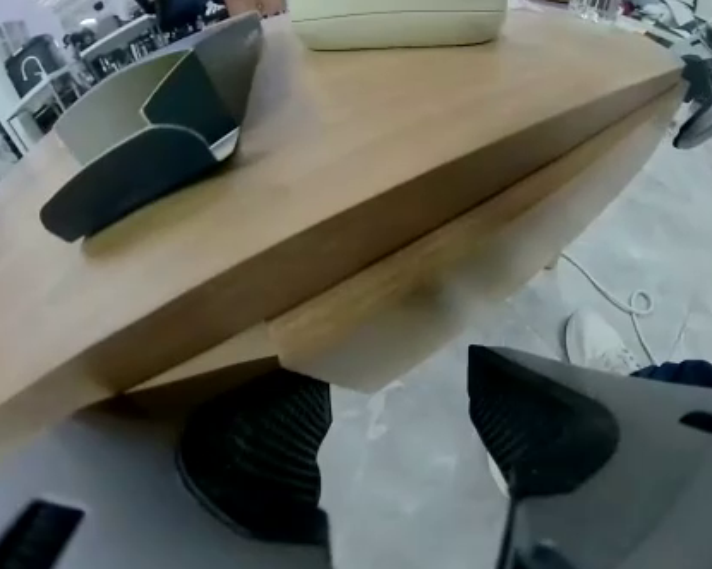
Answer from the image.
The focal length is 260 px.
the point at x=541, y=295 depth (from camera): 45.9 cm
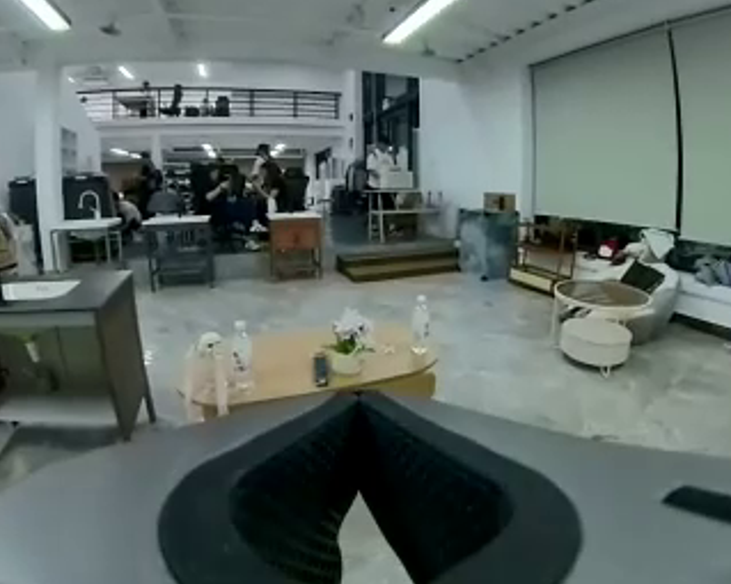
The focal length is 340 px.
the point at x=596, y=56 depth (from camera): 264.4 cm
